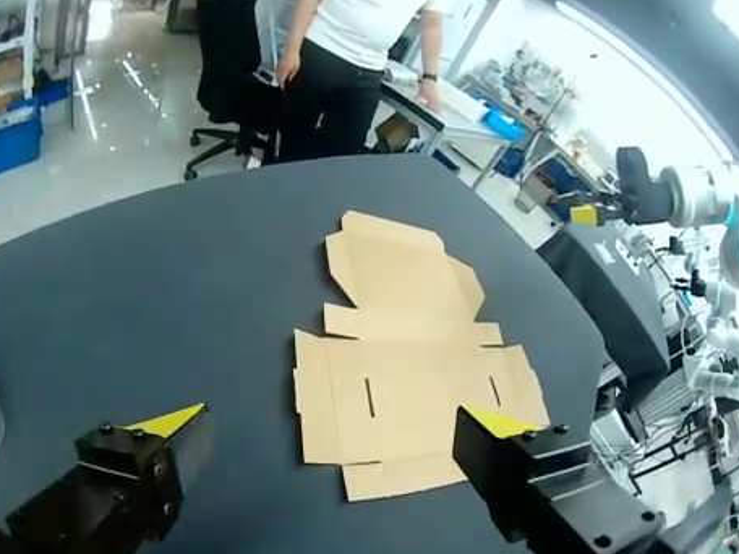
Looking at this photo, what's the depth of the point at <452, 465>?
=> 32.8 centimeters
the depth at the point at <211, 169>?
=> 159.8 centimeters
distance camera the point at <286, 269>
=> 40.7 centimeters
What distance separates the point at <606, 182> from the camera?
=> 332.5 centimeters
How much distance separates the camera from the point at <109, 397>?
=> 22.0 centimeters
